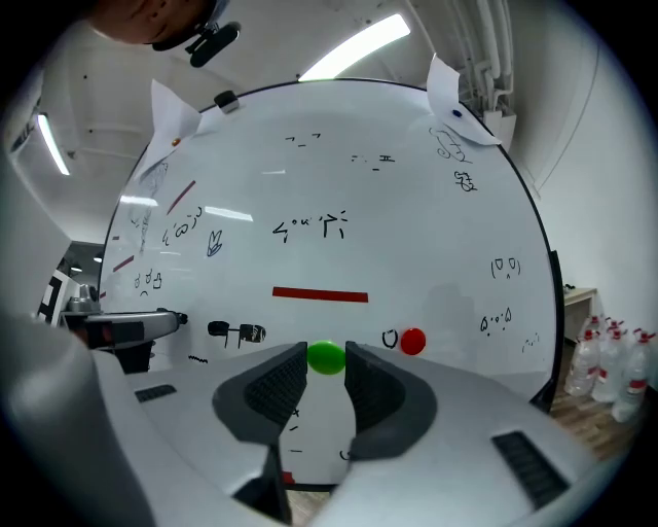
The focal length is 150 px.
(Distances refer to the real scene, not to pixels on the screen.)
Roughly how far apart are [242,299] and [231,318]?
1.08 inches

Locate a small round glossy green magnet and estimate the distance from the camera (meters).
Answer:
[327,356], 0.106 meters

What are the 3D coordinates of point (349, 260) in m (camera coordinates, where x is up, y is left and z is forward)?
(0.005, -0.023, 0.173)

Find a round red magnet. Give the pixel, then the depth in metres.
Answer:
[412,342], 0.147 metres

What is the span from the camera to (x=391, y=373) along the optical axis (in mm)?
60

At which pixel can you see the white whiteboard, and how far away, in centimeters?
[411, 206], 18.7 centimeters

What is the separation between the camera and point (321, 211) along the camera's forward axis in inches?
7.36

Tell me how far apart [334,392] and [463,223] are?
0.278 m

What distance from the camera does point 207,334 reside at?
157 millimetres

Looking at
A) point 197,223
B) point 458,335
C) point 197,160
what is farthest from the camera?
point 197,160

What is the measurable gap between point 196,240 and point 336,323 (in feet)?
0.737

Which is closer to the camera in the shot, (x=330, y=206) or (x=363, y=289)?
(x=363, y=289)

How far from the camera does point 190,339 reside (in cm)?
15.5

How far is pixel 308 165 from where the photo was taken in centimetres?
20.5

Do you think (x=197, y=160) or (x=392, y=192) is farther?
(x=197, y=160)

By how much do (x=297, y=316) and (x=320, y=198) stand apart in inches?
5.80

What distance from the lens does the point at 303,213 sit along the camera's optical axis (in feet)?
0.614

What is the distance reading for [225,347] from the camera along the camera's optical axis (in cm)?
15.4

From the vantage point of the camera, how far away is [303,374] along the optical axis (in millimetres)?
97

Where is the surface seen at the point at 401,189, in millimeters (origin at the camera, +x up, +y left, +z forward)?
(105, -102, 193)
